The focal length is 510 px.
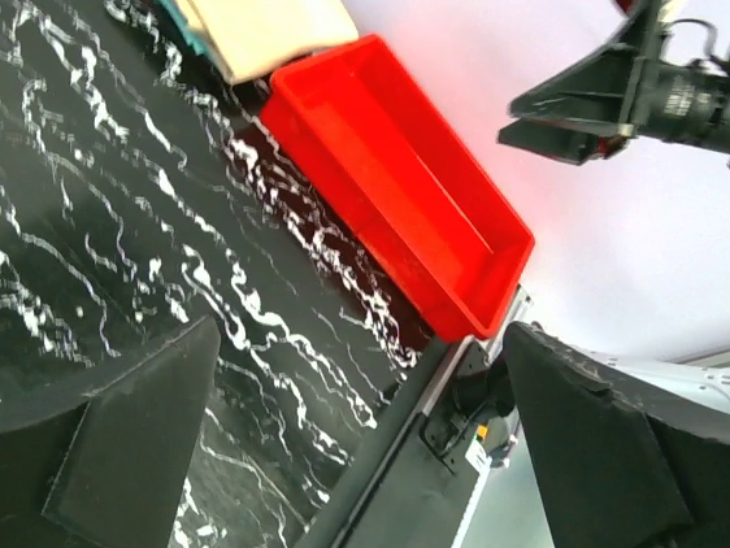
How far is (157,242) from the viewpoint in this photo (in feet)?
1.657

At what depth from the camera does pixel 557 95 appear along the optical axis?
1.232 feet

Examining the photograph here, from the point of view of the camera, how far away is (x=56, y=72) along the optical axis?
1.669ft

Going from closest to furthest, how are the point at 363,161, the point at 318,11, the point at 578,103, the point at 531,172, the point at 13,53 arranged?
1. the point at 578,103
2. the point at 13,53
3. the point at 318,11
4. the point at 363,161
5. the point at 531,172

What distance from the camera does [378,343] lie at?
642mm

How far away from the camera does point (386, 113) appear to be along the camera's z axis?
0.857 metres

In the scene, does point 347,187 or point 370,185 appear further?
point 370,185

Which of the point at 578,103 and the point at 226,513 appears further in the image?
the point at 226,513

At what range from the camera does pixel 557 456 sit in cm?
11.2

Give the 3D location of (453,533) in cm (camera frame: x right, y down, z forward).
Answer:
(10.4, 30.2, 59.0)

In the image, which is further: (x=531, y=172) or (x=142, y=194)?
(x=531, y=172)

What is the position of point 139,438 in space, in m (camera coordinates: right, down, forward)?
(-0.045, 0.033, 0.100)

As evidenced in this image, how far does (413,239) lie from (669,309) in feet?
1.486

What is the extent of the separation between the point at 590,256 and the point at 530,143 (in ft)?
1.487

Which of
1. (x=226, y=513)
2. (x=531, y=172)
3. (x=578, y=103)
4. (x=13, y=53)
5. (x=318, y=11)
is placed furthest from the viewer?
(x=531, y=172)

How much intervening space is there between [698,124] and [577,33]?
38.2 centimetres

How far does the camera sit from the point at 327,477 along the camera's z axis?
1.710 ft

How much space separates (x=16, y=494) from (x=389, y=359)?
587mm

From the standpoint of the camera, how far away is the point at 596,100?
14.61 inches

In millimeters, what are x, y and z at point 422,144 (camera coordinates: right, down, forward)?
(98, -220, 858)

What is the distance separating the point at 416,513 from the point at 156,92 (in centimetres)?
56.3

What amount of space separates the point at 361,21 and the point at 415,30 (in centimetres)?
9.5

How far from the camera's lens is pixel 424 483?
593 mm
